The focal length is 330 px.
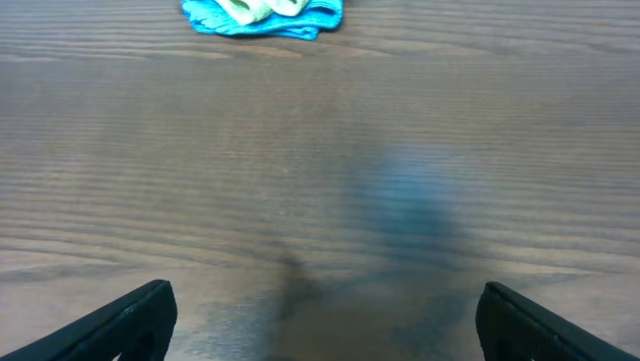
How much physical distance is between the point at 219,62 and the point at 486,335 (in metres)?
0.271

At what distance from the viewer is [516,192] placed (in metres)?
0.203

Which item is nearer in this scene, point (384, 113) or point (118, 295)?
point (118, 295)

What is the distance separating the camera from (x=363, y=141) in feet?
0.751

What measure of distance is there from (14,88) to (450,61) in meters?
0.362

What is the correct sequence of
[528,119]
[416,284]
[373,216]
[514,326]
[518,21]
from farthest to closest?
[518,21]
[528,119]
[373,216]
[416,284]
[514,326]

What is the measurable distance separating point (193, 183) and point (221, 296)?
0.078m

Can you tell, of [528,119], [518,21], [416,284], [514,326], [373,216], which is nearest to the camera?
[514,326]

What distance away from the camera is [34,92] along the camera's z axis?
274 millimetres

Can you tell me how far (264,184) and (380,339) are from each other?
114mm

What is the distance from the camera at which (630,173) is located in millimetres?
205

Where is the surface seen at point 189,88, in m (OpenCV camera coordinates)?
(-0.105, -0.074, 0.265)

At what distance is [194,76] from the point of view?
0.893ft

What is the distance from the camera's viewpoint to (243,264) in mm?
189

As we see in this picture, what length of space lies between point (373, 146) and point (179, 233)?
0.448 ft

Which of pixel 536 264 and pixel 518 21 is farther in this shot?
pixel 518 21

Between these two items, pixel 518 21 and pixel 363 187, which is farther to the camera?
pixel 518 21

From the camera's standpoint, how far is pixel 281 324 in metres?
0.172

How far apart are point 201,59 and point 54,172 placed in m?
0.140

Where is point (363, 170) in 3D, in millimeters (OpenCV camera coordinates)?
(28, -7, 217)

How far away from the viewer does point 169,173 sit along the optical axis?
0.225 metres

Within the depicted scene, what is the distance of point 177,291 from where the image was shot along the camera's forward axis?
18.3cm

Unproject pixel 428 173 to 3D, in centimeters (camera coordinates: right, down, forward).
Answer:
(7.0, -0.5, 21.3)
